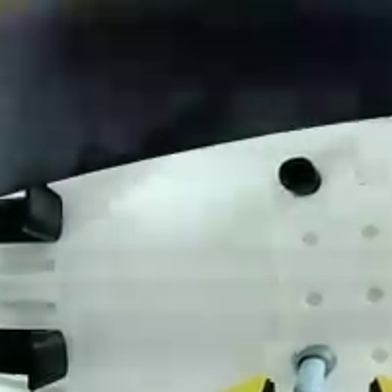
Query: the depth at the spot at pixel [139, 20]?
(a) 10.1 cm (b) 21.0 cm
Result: (b) 21.0 cm
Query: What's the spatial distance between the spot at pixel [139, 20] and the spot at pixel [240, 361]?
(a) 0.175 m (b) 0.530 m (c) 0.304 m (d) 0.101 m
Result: (a) 0.175 m
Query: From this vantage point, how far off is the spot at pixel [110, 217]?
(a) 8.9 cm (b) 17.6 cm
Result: (b) 17.6 cm
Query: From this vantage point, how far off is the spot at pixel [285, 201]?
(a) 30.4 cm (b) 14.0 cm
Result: (b) 14.0 cm
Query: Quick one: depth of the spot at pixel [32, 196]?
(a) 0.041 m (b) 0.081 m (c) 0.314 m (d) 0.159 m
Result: (d) 0.159 m
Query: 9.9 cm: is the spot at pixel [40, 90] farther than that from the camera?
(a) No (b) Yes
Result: (b) Yes
